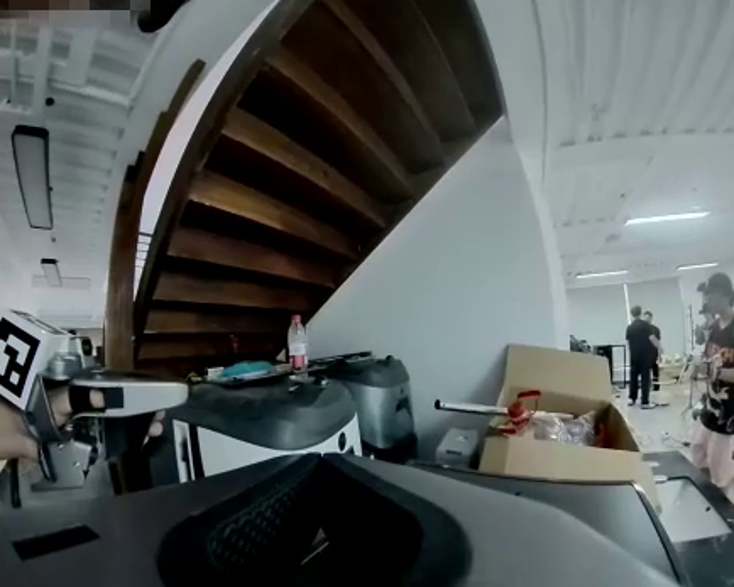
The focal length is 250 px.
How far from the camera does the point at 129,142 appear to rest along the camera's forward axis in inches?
39.65

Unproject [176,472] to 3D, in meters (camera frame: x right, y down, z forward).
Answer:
(-0.517, 0.492, 0.480)

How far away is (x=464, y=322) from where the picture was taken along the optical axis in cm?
152.2

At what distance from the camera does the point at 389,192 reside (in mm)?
1579

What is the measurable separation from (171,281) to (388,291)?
4.303 feet

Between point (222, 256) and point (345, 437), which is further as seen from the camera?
point (222, 256)

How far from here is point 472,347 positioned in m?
1.486

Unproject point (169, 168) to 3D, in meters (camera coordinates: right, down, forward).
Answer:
(-0.949, -0.665, 1.004)

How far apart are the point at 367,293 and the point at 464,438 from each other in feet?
3.602

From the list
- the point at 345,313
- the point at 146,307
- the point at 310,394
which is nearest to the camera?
the point at 310,394

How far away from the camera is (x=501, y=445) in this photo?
0.707 metres

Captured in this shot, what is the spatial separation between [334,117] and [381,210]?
768 mm

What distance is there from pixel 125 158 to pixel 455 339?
234.3cm

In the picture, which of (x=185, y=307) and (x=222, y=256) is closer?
(x=222, y=256)

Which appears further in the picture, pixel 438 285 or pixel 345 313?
pixel 345 313

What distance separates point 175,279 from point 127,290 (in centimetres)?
33.4

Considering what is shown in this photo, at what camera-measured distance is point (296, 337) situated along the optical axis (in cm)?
85.4

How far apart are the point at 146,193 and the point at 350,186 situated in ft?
3.677

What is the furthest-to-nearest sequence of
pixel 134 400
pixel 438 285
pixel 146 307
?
pixel 438 285
pixel 146 307
pixel 134 400

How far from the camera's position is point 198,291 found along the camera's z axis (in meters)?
1.191

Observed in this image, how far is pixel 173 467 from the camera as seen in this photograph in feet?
1.604

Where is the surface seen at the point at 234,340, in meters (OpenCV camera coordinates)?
(-0.851, 0.295, 1.478)

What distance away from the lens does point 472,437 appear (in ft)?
3.821
